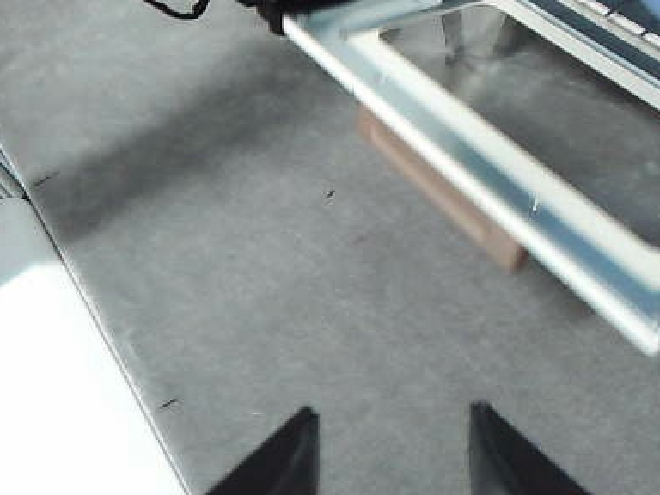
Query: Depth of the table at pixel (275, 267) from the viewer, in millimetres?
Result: Around 459 mm
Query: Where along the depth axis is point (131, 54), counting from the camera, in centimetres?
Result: Around 62.6 cm
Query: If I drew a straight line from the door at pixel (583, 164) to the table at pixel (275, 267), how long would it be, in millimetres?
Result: Around 190 mm
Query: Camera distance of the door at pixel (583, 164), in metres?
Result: Around 0.442 m
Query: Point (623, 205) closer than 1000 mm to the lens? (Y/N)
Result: Y
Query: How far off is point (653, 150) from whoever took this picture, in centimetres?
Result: Around 43.4 cm
